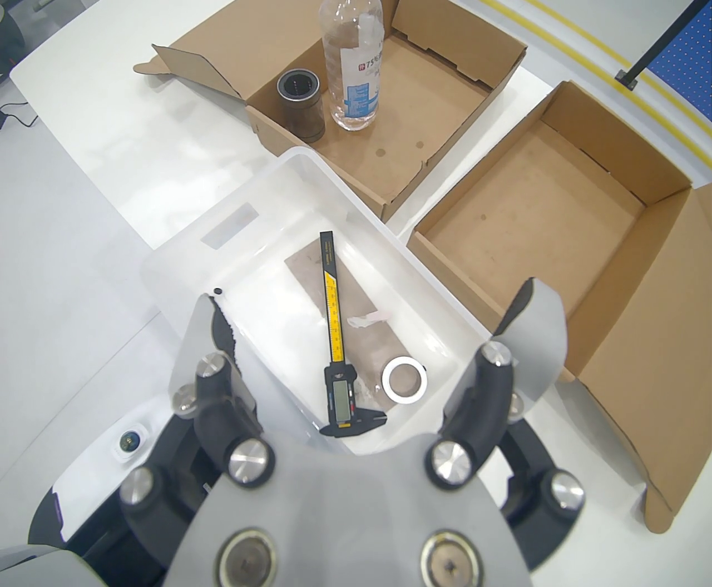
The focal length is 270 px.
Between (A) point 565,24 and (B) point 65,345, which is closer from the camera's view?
(B) point 65,345

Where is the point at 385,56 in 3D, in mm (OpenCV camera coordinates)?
(49, -356, 406)

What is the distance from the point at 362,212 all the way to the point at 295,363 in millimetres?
185

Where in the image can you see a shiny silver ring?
(405, 380)

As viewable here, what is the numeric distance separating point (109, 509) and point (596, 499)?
94.5 centimetres

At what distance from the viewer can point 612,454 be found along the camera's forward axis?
0.282m

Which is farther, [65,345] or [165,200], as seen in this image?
[65,345]

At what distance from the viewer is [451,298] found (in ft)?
0.743

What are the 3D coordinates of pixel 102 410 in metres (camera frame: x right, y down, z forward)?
(-0.803, 0.413, 0.787)

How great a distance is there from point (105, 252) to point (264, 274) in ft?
3.158

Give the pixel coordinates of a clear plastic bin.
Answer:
[183,267]

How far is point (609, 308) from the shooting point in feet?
0.900

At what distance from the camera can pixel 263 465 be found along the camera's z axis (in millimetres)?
55

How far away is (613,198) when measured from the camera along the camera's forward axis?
354mm

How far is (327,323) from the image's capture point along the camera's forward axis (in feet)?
1.032

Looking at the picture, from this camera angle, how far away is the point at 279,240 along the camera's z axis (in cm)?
33.8

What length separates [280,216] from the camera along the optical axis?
323 mm

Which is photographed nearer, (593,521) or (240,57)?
(593,521)

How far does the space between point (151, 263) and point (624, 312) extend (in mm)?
457
